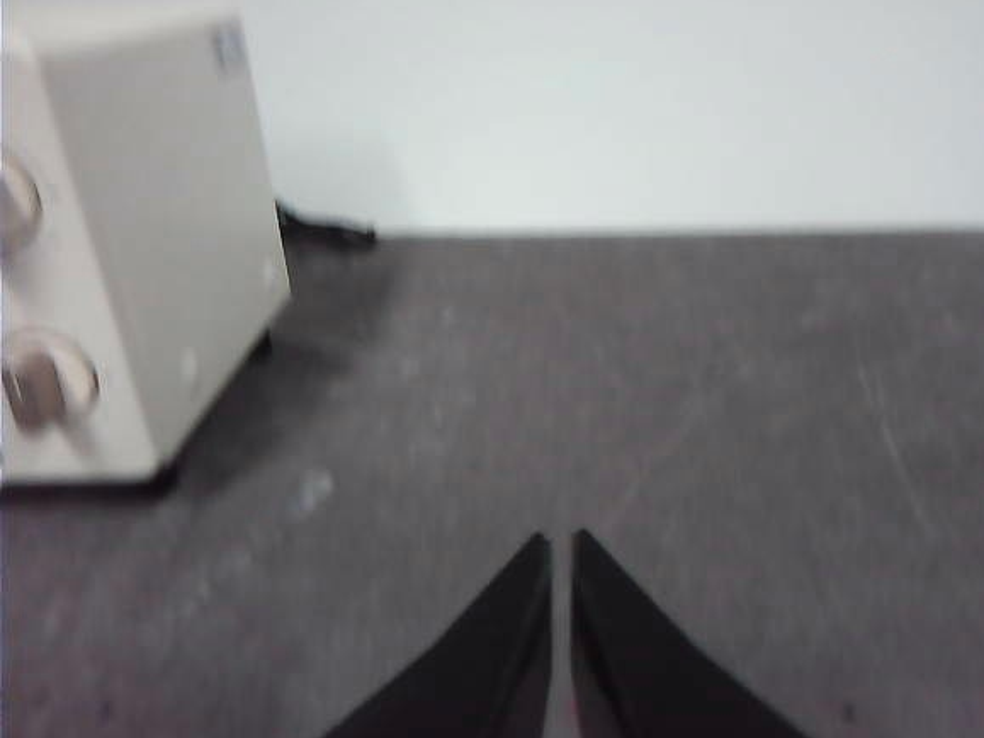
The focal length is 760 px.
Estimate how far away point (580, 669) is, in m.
0.108
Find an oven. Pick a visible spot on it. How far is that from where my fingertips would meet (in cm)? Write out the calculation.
Where the fingertips would meet: at (563, 555), depth ≈ 12.3 cm
Oven: at (119, 255), depth ≈ 29.5 cm
Ahead = object depth − fingertip depth = 29.5 − 12.3 = 17.2 cm
Right of the fingertips ≈ -16.8 cm
Down from the fingertips ≈ -7.4 cm
Distance = √(ahead² + right² + down²) = √(17.2² + (-16.8)² + (-7.4)²) = 25.2 cm
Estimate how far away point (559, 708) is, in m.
0.260
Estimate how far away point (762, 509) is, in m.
0.357
